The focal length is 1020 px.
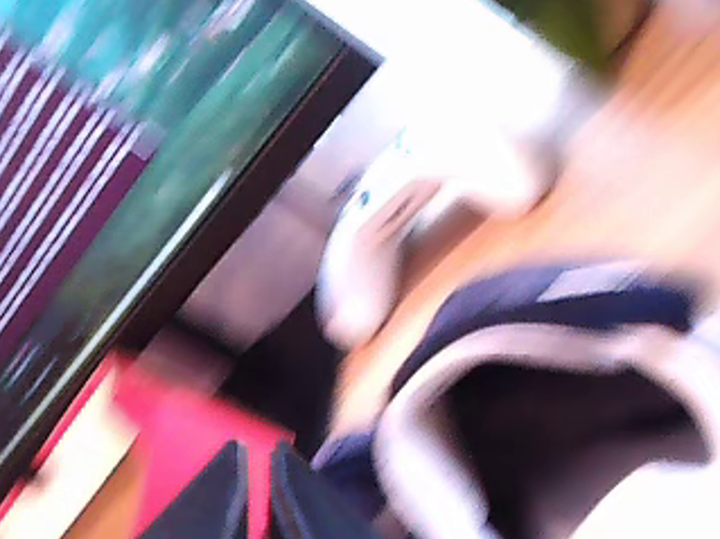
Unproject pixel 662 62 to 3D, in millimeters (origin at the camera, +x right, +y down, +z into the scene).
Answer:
(135, -94, 481)

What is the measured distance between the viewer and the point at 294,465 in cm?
12.2

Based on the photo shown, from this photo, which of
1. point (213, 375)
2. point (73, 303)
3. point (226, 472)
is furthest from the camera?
point (213, 375)

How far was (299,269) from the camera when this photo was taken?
0.674 m

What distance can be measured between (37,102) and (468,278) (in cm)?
22.9

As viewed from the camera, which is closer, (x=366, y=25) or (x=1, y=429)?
(x=366, y=25)

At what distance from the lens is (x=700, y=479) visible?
0.635 ft

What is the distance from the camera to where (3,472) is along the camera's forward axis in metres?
0.621

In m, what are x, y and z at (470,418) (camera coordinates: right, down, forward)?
(0.030, 0.041, 0.290)

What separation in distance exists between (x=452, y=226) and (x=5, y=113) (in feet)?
0.813

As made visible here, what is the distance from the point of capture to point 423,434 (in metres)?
0.273

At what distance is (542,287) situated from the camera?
0.265m

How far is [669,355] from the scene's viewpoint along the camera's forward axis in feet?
0.796

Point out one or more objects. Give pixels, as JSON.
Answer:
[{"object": "shoe", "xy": [633, 479]}]

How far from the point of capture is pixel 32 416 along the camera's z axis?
58.9 centimetres

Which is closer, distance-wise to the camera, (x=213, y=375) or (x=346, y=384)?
(x=346, y=384)

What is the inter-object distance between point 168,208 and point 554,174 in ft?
0.614
